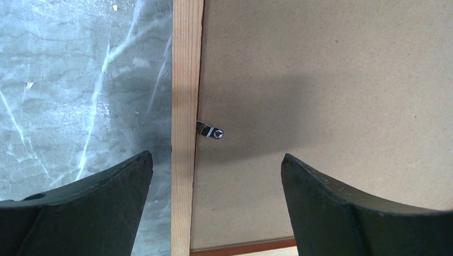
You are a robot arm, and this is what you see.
1. depth from camera for the metal clip located at (207, 130)
A rough figure will do.
158mm.
2. How far to the left or right of where the gripper is pointing is the metal clip located at (207, 130)? A rough figure will do.
Left 7mm.
